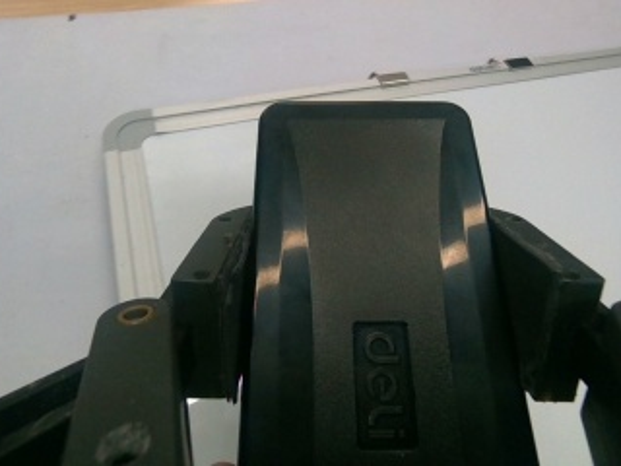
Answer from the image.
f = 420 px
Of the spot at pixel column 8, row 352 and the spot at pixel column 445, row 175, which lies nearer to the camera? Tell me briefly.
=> Going with the spot at pixel column 445, row 175.
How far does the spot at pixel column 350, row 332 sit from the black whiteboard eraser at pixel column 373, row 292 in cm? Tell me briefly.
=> Close to 0.9 cm.
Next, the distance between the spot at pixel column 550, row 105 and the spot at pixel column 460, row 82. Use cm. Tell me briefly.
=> Roughly 5.9 cm.
